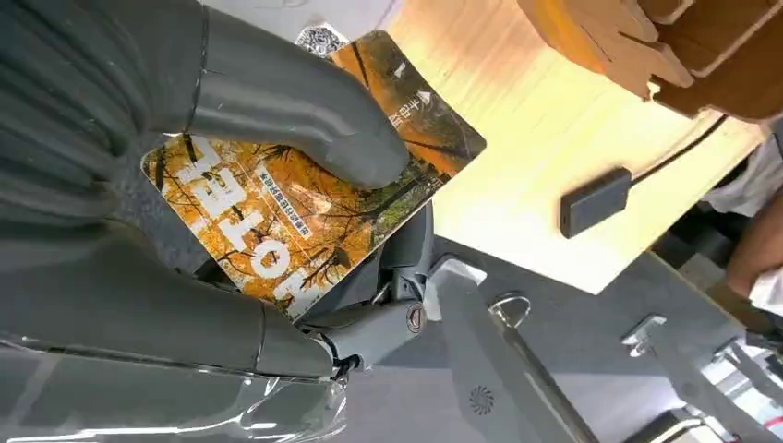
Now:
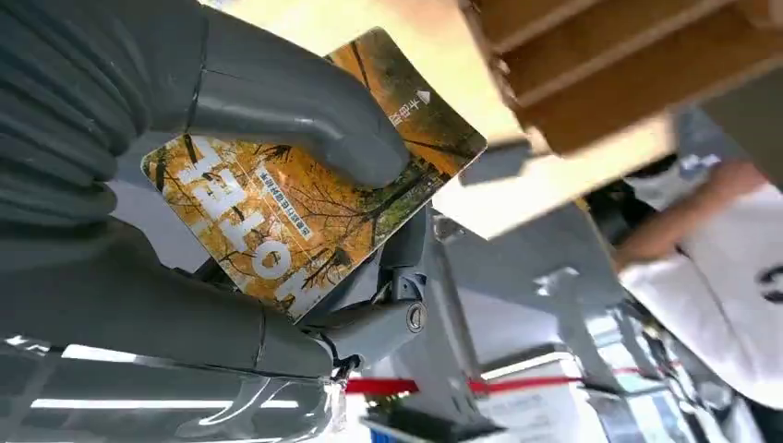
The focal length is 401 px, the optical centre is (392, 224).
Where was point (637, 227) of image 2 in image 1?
[741, 238]
